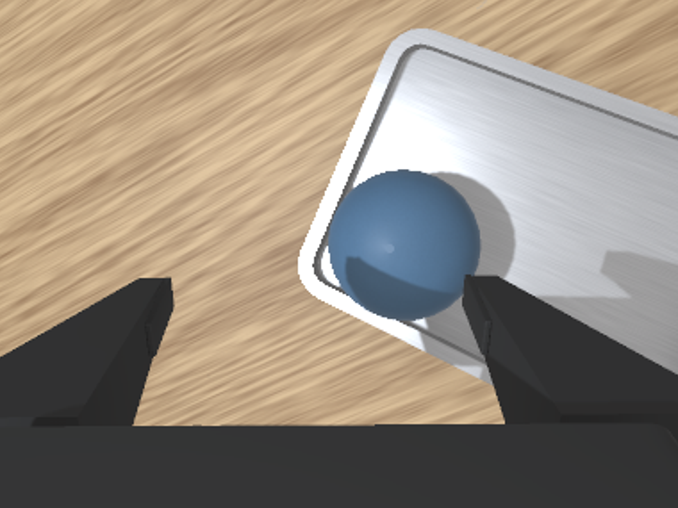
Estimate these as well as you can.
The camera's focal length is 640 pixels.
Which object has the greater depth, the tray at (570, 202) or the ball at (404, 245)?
Between the tray at (570, 202) and the ball at (404, 245), the one lying at greater depth is the tray.
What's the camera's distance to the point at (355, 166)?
Judging by eye, the point at (355, 166) is 272 mm from the camera.
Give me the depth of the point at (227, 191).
Seen from the camera, the point at (227, 191) lies at a depth of 294 mm.
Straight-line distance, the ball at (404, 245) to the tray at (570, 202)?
A straight line from the ball at (404, 245) to the tray at (570, 202) would be 81 mm long.
